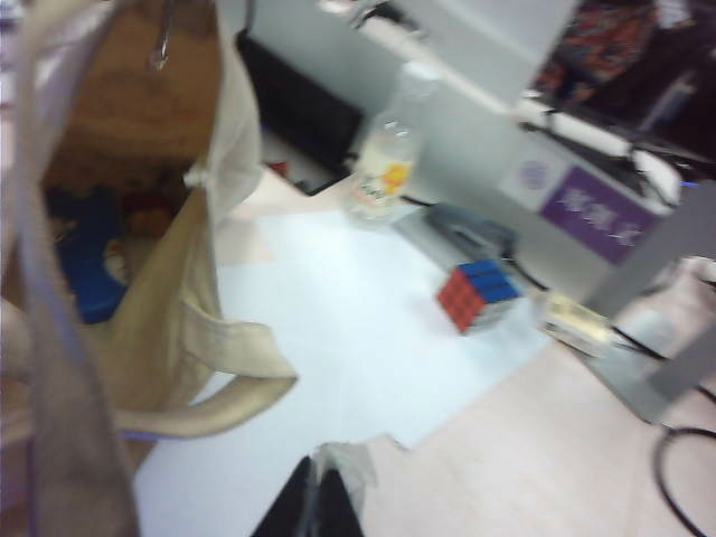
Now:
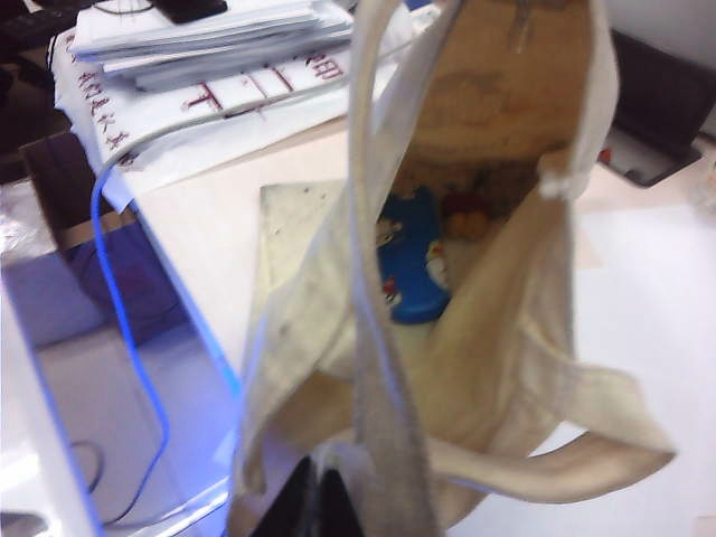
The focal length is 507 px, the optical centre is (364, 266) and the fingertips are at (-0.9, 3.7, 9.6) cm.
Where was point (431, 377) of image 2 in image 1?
[112, 363]
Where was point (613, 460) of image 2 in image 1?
[256, 393]
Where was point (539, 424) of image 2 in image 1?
[198, 378]
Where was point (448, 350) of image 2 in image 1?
[126, 336]
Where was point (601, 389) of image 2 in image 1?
[242, 339]
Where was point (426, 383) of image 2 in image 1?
[109, 369]
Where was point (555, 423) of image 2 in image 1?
[210, 374]
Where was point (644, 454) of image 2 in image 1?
[278, 383]
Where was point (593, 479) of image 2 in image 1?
[241, 411]
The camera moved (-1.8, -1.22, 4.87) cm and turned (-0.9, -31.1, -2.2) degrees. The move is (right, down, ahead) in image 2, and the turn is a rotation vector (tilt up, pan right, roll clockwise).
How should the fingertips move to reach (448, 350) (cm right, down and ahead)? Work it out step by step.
Same point in image 1: (126, 336)
Lens distortion: small
Without the rotation = (126, 336) rotated by (0.9, 31.1, 2.2) degrees = (415, 318)
Shift in x = 415 - 448 = -33 px
Pixels from centre = 415 - 364 = 51 px
Depth = (focal length * move right - pixels from centre * move ahead) / shift = (507 * (-1.8) - 51 * 4.87) / (-33) = (-912.6 - 248.37) / (-33) = -1160.97 / (-33) = 35.2 cm
Right of the camera = (x - centre x) * depth / focal length = (448 - 364) * 35.2 / 507 = 5.8 cm
Down from the camera = (y - centre y) * depth / focal length = (350 - 266) * 35.2 / 507 = 5.8 cm
Offset = (right, down, depth) - fingertips = (5.8, 5.8, 35.2) - (-0.9, 3.7, 9.6) = (6.7, 2.1, 25.6) cm
Between the fingers? no
